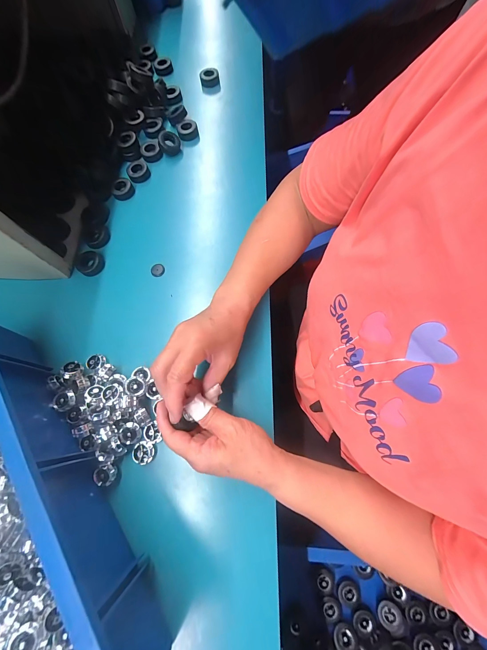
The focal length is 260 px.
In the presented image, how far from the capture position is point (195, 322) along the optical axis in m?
0.273

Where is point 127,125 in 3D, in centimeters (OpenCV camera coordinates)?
(-22.3, -38.3, 50.4)

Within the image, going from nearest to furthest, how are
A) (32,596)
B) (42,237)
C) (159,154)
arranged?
(32,596) < (42,237) < (159,154)

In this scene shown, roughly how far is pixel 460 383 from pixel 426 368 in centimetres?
2.1

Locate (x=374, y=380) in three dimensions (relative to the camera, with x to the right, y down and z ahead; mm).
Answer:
(110, 46, 219)

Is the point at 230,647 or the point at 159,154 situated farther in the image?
the point at 159,154

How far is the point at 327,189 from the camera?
29.1 cm

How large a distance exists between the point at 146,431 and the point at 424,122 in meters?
0.393

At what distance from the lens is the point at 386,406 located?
8.20 inches

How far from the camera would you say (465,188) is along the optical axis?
0.526ft

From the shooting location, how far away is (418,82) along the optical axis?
0.631 feet

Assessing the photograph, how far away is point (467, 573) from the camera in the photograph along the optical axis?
0.205 m

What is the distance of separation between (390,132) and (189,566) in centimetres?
51.6

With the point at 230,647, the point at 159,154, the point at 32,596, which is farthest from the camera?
the point at 159,154

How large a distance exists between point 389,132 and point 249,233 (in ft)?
0.598

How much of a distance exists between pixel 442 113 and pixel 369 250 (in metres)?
0.098

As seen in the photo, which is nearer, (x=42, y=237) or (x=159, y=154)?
(x=42, y=237)

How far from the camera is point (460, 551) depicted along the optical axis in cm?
21.3

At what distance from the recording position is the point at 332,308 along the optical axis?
0.877 feet

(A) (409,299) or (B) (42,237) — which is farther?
(B) (42,237)

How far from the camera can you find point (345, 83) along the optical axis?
2.988 feet

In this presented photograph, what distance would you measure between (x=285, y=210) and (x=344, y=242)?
10.0cm

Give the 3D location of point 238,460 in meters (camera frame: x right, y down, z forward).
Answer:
(-0.005, 0.130, 0.252)
